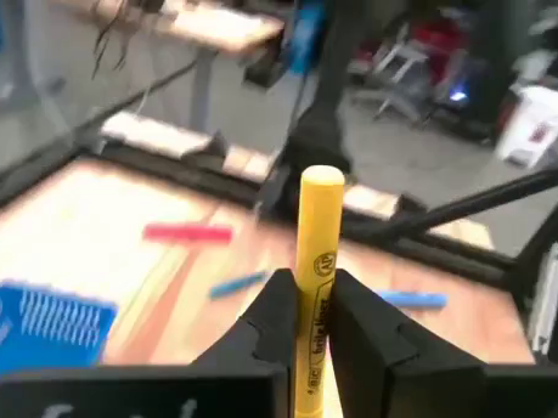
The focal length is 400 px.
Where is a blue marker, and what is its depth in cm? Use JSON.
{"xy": [232, 286], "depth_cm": 49.0}
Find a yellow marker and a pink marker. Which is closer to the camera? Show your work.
Yellow marker: pixel (321, 178), depth ~ 8.1 cm
Pink marker: pixel (159, 231), depth ~ 54.5 cm
Compare the depths: 8.1 < 54.5
Closer: yellow marker
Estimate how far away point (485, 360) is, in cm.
49.2
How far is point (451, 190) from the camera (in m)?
2.799
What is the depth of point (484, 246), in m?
0.691
